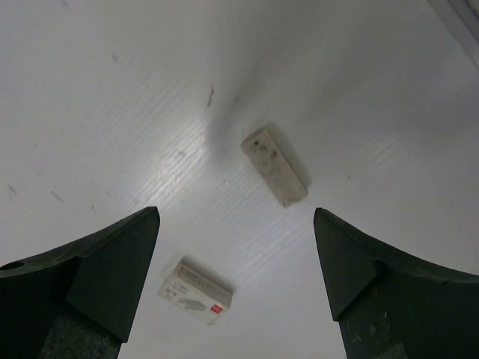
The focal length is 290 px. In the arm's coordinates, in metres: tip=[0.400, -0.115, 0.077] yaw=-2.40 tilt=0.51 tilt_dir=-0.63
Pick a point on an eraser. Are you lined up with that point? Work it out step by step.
Eraser: pixel (274, 167)
Where the gripper would land: (248, 172)
Offset right in the image ≈ 0.019 m
Offset up in the image ≈ 0.007 m
Image right, in the arm's axes = (cos(yaw), sin(yaw)) = (cos(-2.40), sin(-2.40)) = (-0.737, -0.675)
Image up, in the arm's axes = (-sin(yaw), cos(yaw)) = (0.675, -0.737)
Move = offset right × image right + offset up × image up = 0.019 × (-0.737, -0.675) + 0.007 × (0.675, -0.737) = (-0.009, -0.018) m
Goal = tip + move = (0.400, -0.115) + (-0.009, -0.018) = (0.391, -0.133) m
Distance to move = √((-0.009)² + (-0.018)²) = 0.02012 m
Lined up (within 0.02 m)? 0.02012 ≥ 0.02, so no
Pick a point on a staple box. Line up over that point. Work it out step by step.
Staple box: pixel (195, 292)
Where the gripper would land: (248, 172)
Offset right in the image ≈ -0.040 m
Offset up in the image ≈ -0.099 m
Image right, in the arm's axes = (cos(yaw), sin(yaw)) = (cos(-2.40), sin(-2.40)) = (-0.737, -0.675)
Image up, in the arm's axes = (-sin(yaw), cos(yaw)) = (0.675, -0.737)
Move = offset right × image right + offset up × image up = -0.040 × (-0.737, -0.675) + (-0.099) × (0.675, -0.737) = (-0.037, 0.100) m
Goal = tip + move = (0.400, -0.115) + (-0.037, 0.100) = (0.363, -0.015) m
Distance to move = √((-0.037)² + 0.100²) = 0.107 m
Lined up before the move (within 0.02 m)? 0.107 ≥ 0.02, so no
